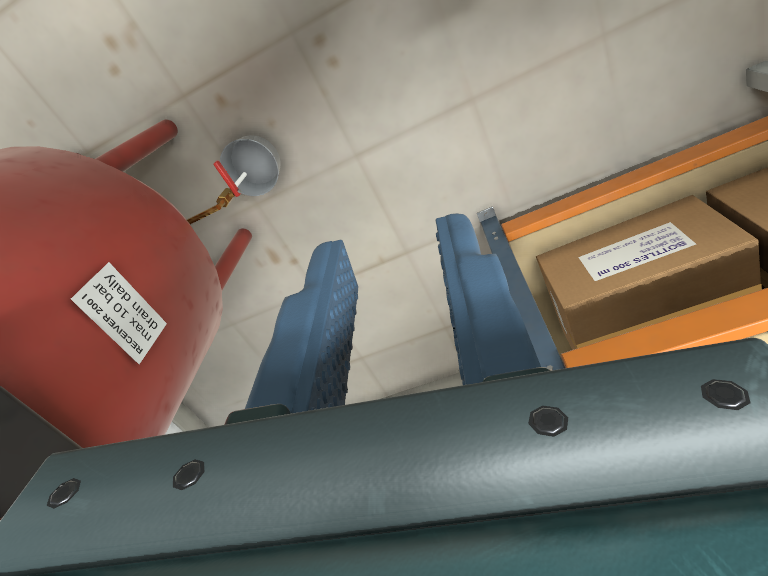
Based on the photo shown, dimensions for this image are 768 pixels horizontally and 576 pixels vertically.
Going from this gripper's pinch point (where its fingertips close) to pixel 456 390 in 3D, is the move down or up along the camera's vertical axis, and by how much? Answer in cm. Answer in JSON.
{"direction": "down", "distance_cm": 2.6}

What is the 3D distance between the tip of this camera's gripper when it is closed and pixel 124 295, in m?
0.61

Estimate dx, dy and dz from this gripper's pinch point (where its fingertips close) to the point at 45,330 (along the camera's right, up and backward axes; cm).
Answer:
(-39.2, -6.0, -36.6)

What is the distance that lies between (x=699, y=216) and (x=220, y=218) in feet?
3.73

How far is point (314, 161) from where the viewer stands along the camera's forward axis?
113.0cm

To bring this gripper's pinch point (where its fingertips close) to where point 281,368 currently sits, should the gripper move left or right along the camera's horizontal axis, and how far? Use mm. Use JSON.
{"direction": "left", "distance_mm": 26}

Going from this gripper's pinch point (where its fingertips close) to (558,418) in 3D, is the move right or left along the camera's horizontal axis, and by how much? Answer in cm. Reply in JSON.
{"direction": "right", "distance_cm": 1.8}

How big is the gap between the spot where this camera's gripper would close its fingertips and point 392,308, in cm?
122.7

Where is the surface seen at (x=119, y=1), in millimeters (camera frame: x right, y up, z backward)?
(-555, 601, -948)

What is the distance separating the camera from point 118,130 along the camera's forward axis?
1.10m

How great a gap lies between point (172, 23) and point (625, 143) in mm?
1067

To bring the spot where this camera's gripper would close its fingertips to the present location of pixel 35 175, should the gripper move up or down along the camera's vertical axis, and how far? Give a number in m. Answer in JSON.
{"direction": "up", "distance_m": 0.156}

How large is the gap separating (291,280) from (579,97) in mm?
880

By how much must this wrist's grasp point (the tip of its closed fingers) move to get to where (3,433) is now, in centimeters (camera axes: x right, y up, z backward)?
(-34.2, -14.1, -25.0)

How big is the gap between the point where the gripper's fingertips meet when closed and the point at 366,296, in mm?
1203

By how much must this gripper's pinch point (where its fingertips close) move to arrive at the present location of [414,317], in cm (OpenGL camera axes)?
(9.0, -10.2, -124.2)

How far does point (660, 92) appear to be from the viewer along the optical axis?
1.03m

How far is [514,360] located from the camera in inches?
3.32

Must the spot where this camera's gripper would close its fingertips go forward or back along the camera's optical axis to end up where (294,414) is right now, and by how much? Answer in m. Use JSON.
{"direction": "back", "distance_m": 0.083}

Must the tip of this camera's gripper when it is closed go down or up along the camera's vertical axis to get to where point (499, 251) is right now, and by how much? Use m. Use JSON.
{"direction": "up", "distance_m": 0.074}
